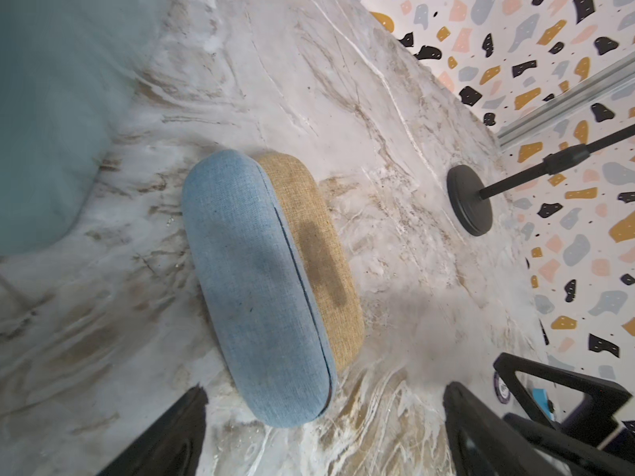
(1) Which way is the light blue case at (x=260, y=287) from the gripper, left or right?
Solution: left
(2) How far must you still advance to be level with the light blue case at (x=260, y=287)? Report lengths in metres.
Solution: 0.061
